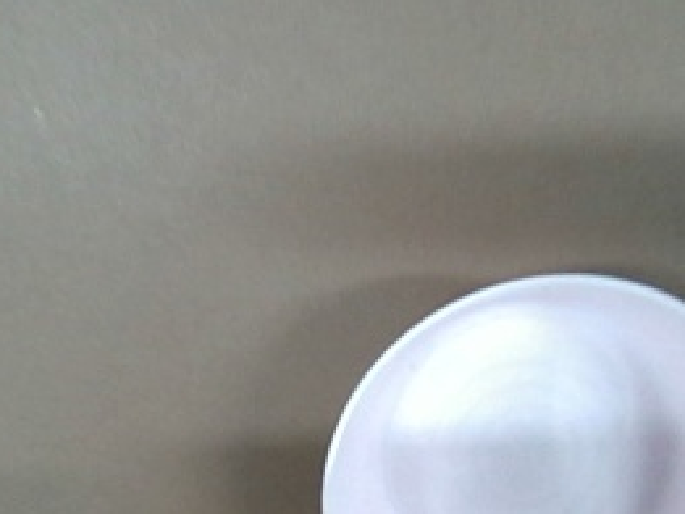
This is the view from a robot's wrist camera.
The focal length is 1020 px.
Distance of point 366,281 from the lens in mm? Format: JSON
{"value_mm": 291}

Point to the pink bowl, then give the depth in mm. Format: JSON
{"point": [557, 489], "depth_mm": 296}

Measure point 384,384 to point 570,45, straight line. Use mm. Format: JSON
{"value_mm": 105}

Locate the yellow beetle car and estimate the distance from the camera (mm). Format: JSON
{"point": null, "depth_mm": null}

